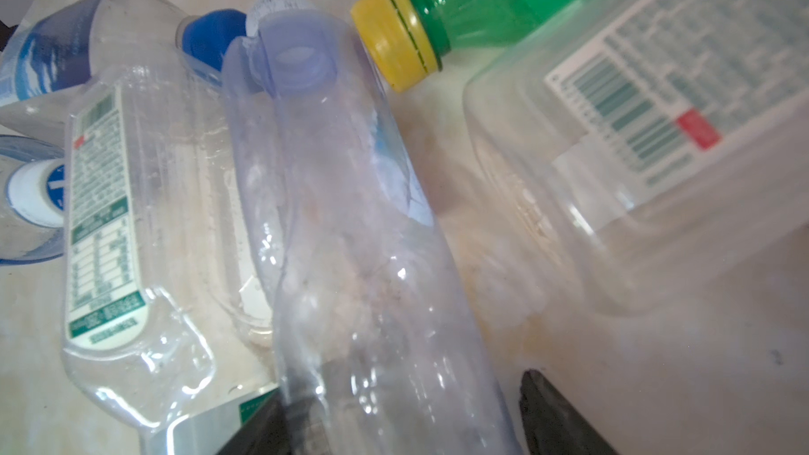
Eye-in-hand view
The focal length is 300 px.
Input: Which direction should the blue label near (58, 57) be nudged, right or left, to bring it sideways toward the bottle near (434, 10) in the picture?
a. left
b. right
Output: b. right
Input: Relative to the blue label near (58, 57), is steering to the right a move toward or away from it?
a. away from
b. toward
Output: a. away from
